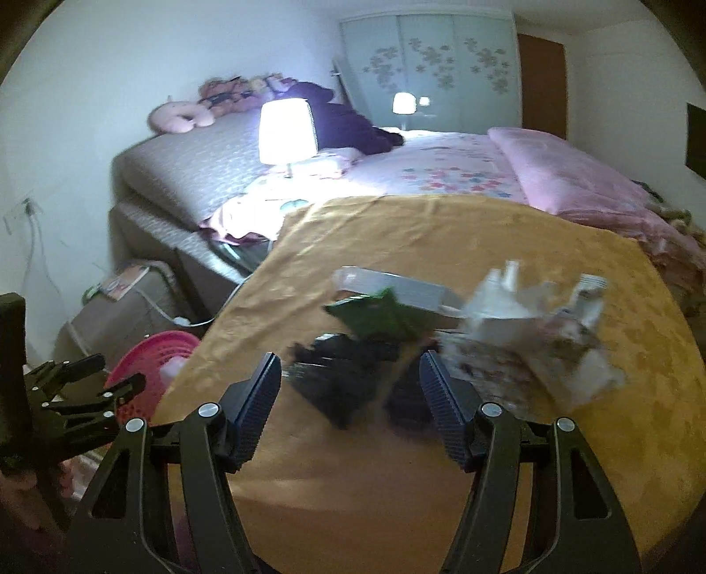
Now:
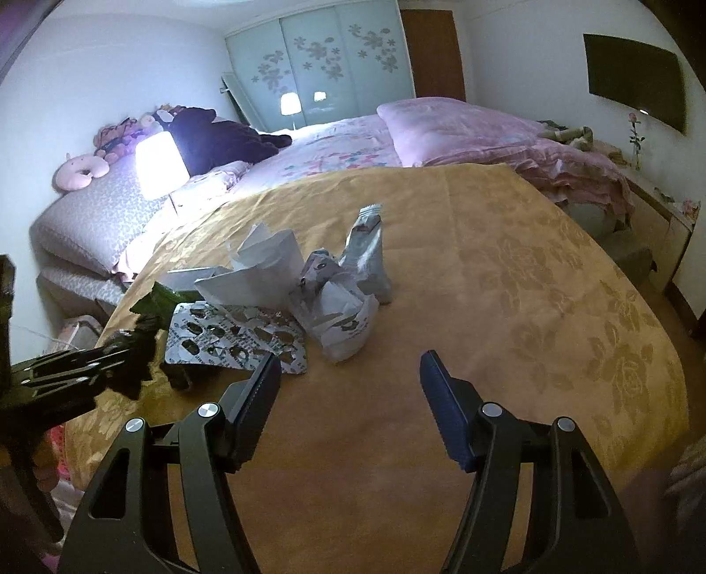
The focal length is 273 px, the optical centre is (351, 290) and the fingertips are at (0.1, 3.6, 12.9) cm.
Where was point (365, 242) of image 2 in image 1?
[586, 306]
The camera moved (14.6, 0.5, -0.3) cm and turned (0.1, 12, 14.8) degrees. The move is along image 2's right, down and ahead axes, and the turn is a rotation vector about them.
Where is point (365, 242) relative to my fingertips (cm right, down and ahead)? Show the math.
Same point in image 1: (586, 306)
Lens distortion: too large to triangulate
Depth by eye ≈ 20.2 cm
Right of the camera = (x - centre x) · depth / focal length = (365 - 351) · 20.2 / 273 = 1.0 cm
Down from the camera = (y - centre y) · depth / focal length = (242 - 290) · 20.2 / 273 = -3.6 cm
From the fingertips = (right, down, depth) - fingertips = (1.0, -3.6, 20.2) - (0.1, 3.6, 12.9) = (0.9, -7.2, 7.3) cm
Between the fingers? no
